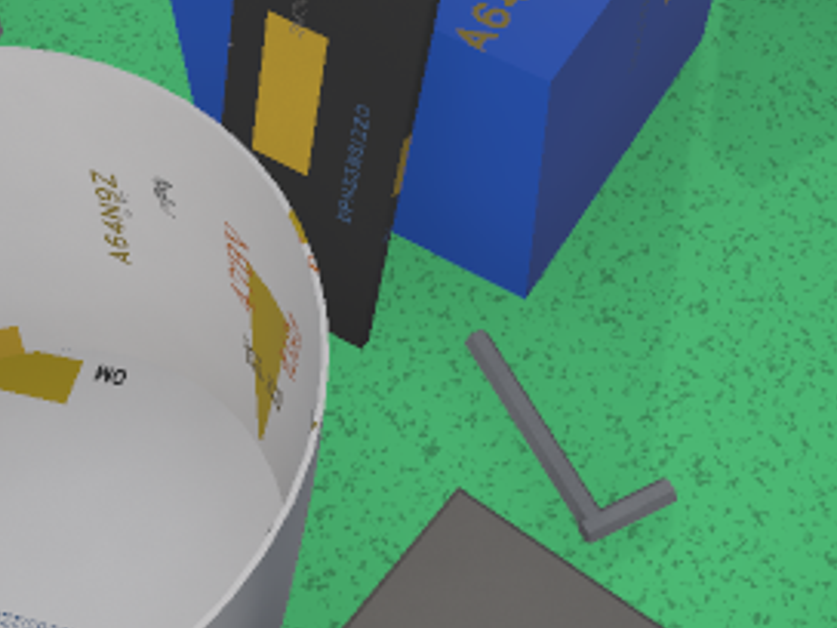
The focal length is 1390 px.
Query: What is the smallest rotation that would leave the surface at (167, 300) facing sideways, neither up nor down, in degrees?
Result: 9
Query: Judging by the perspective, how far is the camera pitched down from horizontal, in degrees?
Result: 58
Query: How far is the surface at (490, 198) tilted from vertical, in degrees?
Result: 0
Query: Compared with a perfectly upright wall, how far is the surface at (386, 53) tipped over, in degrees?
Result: 21
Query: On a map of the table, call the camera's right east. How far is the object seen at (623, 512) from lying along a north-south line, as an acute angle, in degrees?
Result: 27
